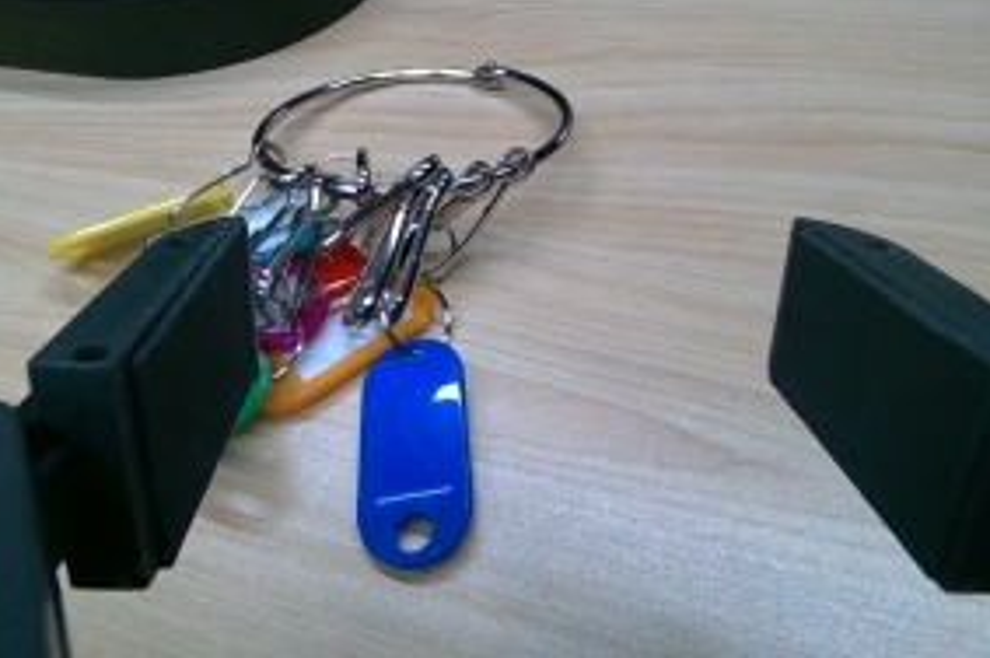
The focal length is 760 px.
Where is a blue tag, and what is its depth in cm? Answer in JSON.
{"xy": [414, 495], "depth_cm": 13.7}
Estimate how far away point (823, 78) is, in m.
0.226
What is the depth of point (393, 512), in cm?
13.5
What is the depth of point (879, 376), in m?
0.079
